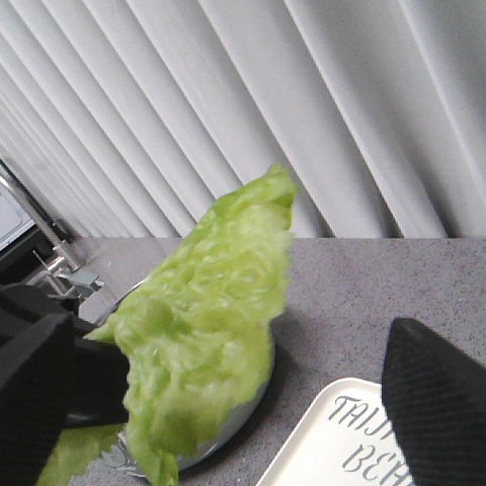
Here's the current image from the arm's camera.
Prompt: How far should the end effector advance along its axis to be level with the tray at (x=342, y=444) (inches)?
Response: 10.5 in more.

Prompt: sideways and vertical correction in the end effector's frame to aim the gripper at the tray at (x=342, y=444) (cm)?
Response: You'd move 10.6 cm right and 29.1 cm down.

